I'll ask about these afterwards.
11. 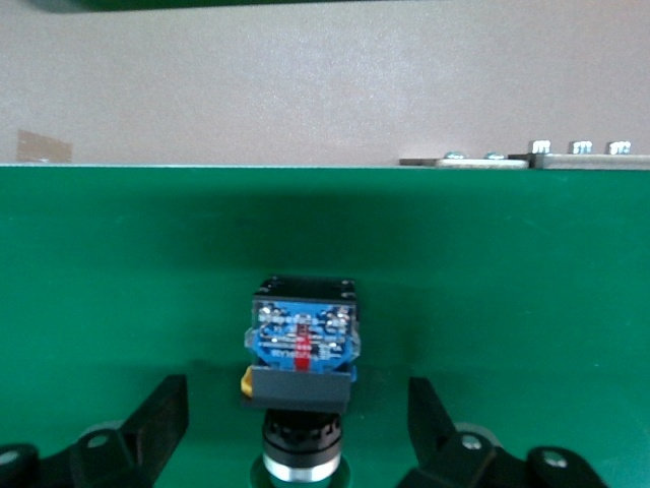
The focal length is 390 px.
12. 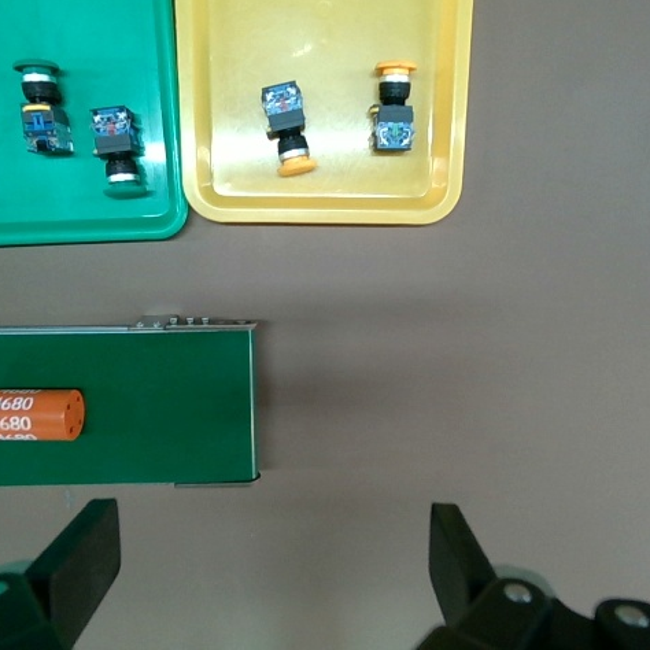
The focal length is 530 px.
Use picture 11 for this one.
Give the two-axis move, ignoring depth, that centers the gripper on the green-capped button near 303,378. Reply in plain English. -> Before approaching the green-capped button near 303,378, the arm must first move 3mm right and 23mm up.
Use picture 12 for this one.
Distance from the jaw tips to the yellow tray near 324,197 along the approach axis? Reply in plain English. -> The approach-axis offset between the TCP and the yellow tray near 324,197 is 384mm.
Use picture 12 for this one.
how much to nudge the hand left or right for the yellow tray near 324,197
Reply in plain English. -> The left/right gap between the gripper fingers and the yellow tray near 324,197 measures 24mm right.
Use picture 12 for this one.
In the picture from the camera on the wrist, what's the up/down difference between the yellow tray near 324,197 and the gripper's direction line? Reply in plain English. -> According to the wrist camera, the yellow tray near 324,197 sits relative to the claw's center line at 141mm up.
